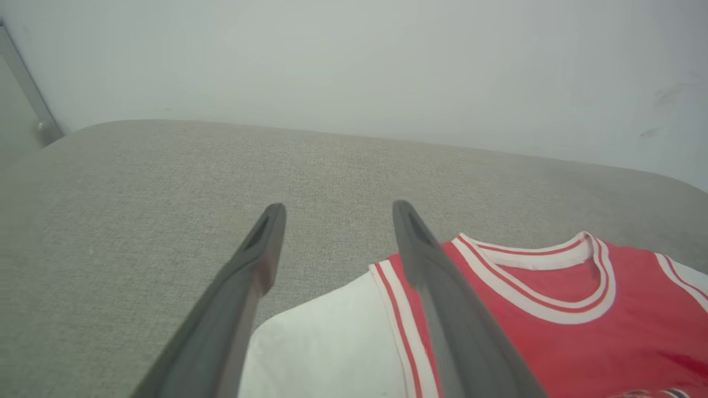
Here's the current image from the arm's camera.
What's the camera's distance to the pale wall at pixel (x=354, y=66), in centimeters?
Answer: 52.3
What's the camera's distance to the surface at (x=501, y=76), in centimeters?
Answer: 53.6
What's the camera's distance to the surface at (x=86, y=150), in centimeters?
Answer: 32.1
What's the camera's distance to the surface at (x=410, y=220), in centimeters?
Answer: 9.2
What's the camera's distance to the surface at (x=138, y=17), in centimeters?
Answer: 46.6
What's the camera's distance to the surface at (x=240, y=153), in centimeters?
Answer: 34.0
